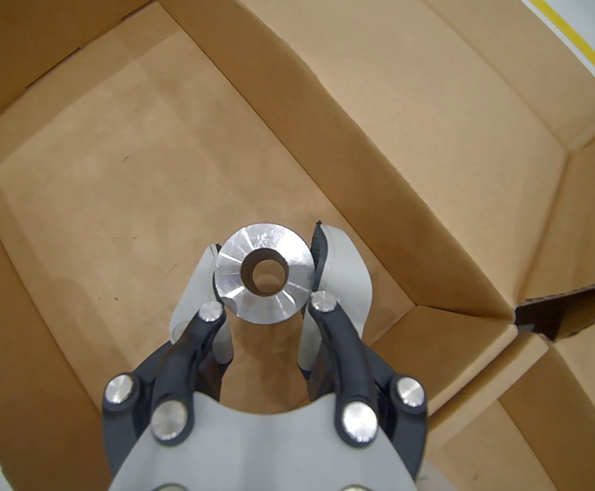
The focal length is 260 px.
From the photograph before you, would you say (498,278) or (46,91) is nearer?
(498,278)

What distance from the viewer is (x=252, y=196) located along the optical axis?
16.9 centimetres

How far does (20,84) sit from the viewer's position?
16.2 centimetres

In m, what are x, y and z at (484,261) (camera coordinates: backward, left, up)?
(-0.104, -0.074, -0.006)

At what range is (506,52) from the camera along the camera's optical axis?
0.21 metres

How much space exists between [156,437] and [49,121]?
24.0cm

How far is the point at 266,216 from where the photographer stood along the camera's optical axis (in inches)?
6.59

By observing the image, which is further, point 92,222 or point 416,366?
point 92,222

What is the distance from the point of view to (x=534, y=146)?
175mm

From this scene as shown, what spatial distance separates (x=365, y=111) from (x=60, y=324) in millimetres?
220

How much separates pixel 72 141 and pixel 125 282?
0.11 metres

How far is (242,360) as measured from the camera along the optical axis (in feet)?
0.51

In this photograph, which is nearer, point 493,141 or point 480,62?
point 493,141

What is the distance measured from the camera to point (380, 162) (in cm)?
11.1

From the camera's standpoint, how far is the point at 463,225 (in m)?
0.11

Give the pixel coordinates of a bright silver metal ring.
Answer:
(285,294)

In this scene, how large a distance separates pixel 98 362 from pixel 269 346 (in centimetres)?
11.1

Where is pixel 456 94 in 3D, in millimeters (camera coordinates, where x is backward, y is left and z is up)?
(-152, -94, 90)
